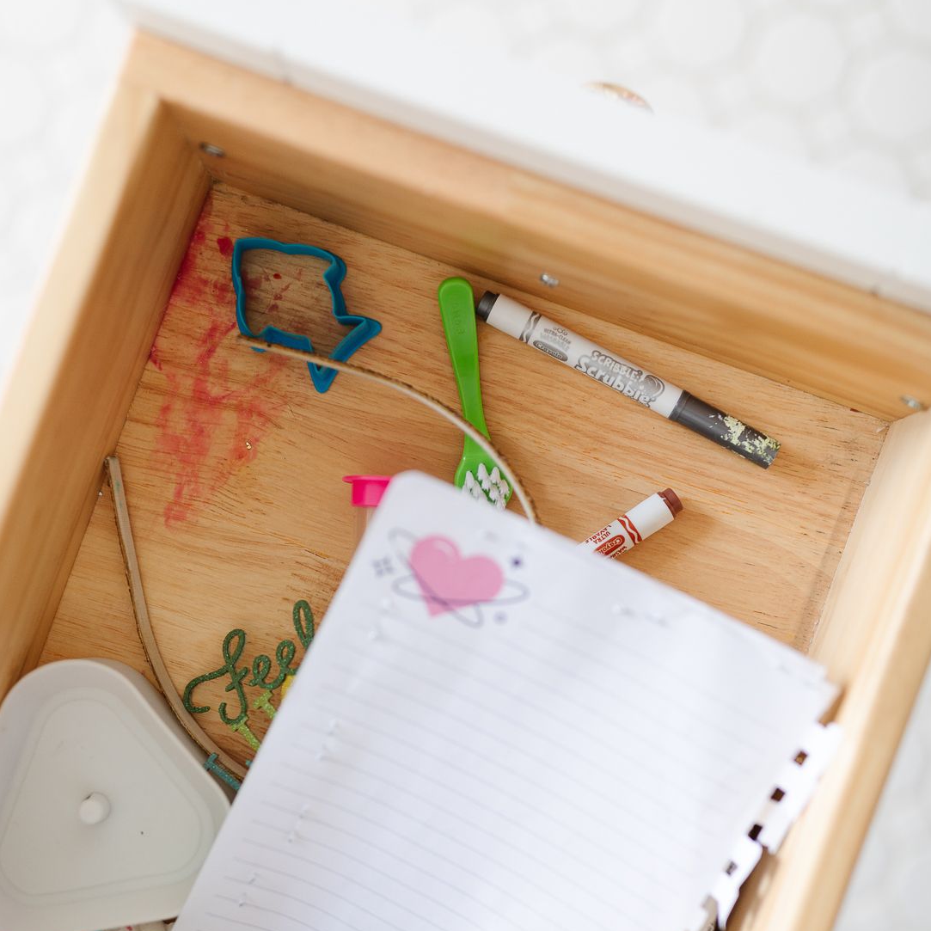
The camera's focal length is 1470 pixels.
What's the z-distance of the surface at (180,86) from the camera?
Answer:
43.8 centimetres.
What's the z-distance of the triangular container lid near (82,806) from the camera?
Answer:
52.1 centimetres.
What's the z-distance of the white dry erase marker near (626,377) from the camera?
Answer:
53.2 centimetres.
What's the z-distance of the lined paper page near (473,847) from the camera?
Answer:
46.6 centimetres.
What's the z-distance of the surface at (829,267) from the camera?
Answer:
43.0 centimetres.
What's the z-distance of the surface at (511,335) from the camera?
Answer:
53.8 centimetres.
